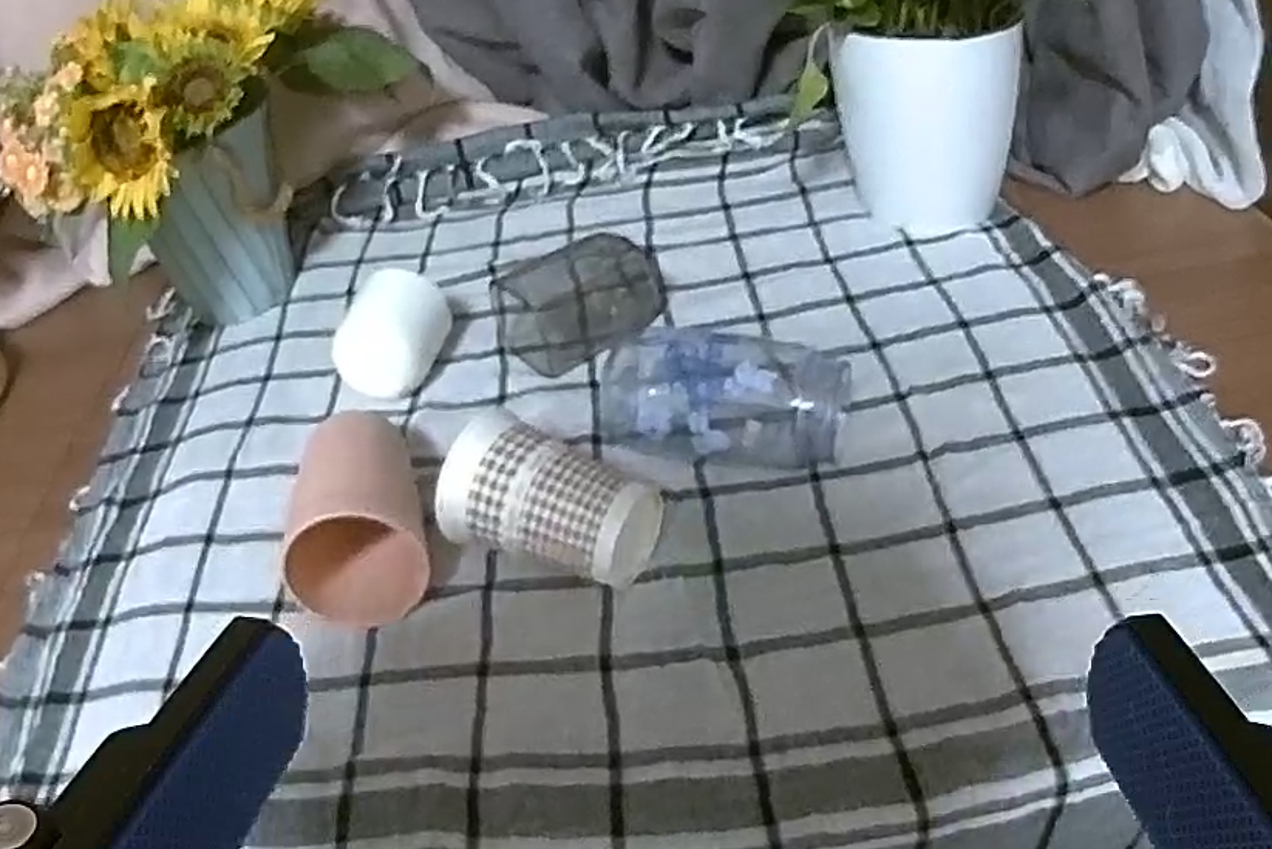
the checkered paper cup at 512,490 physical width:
5.5 centimeters
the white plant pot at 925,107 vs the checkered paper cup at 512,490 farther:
the white plant pot
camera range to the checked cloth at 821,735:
37.2 centimeters
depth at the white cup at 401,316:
58.3 centimeters
